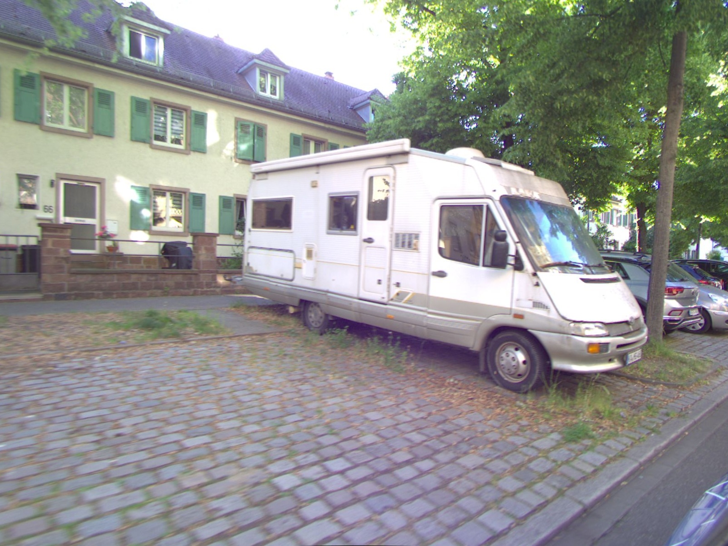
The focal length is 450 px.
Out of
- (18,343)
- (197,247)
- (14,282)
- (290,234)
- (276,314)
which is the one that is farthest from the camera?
(197,247)

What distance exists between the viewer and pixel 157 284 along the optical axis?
437 inches

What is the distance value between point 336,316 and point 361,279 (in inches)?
42.2

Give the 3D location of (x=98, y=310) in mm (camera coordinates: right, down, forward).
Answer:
(-4978, 681, 8431)

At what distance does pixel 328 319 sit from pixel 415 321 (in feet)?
6.56

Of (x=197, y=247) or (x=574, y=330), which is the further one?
(x=197, y=247)

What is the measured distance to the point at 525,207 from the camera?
5071mm

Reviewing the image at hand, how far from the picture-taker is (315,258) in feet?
24.1

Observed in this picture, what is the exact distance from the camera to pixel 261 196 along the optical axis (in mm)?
8578

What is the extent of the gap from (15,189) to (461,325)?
13204 millimetres

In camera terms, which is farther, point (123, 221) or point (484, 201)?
point (123, 221)

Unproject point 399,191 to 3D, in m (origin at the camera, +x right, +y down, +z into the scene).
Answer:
(0.47, -1.05, 6.02)

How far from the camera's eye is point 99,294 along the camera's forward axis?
1022 centimetres

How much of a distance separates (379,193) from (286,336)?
2651 millimetres

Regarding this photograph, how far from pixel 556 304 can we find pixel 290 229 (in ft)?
15.4

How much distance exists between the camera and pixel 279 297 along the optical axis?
8260mm

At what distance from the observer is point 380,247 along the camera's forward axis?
6.31 metres

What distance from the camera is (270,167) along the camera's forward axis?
26.6 ft

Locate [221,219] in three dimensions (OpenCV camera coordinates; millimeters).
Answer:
(-5146, -1860, 16238)

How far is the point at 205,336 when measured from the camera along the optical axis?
21.9 feet

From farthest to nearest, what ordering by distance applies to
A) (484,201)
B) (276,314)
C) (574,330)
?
(276,314) > (484,201) > (574,330)

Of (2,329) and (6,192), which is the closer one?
(2,329)

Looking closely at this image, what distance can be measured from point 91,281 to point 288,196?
5.60 metres
